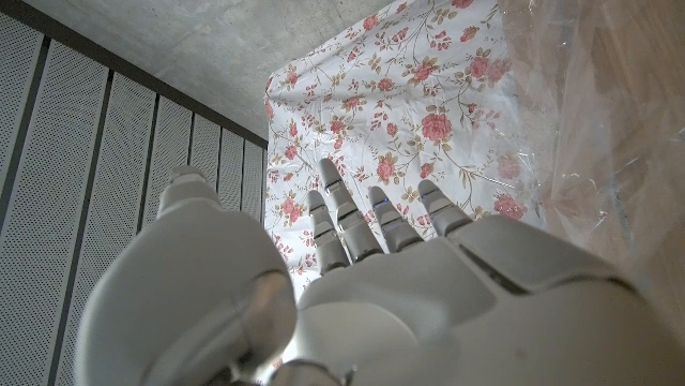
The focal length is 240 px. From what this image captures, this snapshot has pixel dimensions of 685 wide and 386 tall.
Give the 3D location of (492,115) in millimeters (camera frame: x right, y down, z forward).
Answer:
(419, -206, 642)

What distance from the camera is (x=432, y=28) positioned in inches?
30.20

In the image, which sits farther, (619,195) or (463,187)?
(463,187)

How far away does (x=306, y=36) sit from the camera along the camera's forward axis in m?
1.110

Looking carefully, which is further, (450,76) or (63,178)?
(63,178)

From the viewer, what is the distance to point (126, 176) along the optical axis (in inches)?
44.68

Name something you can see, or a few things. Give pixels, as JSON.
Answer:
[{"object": "clear cling film", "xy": [599, 129]}]

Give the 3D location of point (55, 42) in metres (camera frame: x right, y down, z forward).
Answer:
(-1.154, -0.587, 0.980)

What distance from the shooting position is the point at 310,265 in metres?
0.800

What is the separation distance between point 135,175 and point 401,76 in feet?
4.213

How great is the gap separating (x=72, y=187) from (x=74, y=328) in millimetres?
511

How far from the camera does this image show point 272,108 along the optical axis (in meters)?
1.060

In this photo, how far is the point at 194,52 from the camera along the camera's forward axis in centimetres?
115.8

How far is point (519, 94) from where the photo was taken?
609 millimetres

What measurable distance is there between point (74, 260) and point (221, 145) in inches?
35.86

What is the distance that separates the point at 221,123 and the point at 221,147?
0.155m

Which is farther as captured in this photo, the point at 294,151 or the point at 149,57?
the point at 149,57

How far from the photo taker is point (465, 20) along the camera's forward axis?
722 mm
